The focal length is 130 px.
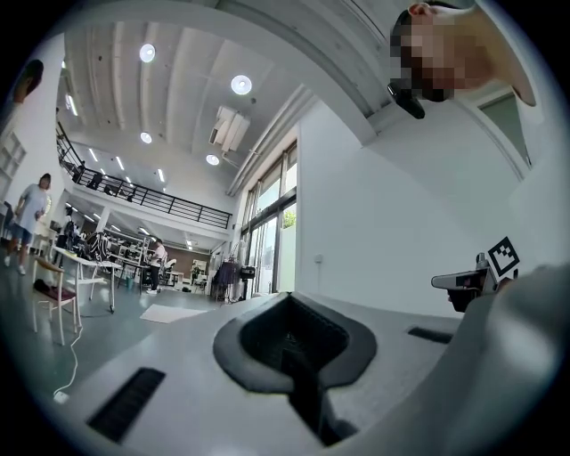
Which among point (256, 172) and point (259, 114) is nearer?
point (259, 114)

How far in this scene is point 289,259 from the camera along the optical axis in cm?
237.2

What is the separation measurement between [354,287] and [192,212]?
603.9 cm

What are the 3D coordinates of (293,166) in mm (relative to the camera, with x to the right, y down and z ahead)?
(186, -1529, 3284)

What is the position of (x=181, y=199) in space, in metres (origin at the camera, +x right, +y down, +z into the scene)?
(-4.327, -1.061, 4.693)

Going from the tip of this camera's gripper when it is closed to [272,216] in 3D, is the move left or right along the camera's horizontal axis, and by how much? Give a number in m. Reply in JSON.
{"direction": "left", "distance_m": 0.352}

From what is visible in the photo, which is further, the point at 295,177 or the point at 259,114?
the point at 259,114

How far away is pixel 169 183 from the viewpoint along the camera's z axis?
4468mm

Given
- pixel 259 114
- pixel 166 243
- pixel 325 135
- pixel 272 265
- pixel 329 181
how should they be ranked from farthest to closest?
pixel 166 243
pixel 259 114
pixel 272 265
pixel 325 135
pixel 329 181

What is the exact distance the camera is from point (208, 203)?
214.96 inches

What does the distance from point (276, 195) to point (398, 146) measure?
2.945 metres

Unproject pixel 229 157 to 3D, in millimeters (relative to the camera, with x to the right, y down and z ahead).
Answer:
(-2298, -2773, 4876)

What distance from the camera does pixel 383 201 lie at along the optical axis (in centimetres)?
101.7

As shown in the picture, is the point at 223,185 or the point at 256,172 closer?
the point at 256,172

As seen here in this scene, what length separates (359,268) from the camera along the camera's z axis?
106.0cm

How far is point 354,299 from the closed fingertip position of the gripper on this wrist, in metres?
1.220

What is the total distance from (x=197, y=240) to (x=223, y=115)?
5.184 m

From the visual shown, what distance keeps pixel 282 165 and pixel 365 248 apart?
3.226 metres

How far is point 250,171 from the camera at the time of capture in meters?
4.940

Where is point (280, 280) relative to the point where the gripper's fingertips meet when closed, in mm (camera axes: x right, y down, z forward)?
(-105, 985, 2300)

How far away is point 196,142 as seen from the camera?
4510mm

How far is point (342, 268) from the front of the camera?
1.194 meters

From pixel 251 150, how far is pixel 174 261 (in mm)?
4371

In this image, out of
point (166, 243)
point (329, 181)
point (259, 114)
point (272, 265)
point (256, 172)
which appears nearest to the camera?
point (329, 181)

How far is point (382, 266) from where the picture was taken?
906 mm

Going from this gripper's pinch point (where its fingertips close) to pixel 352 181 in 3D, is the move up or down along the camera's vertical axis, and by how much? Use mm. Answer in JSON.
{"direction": "up", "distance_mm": 534}

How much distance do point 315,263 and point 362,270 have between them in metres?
0.548
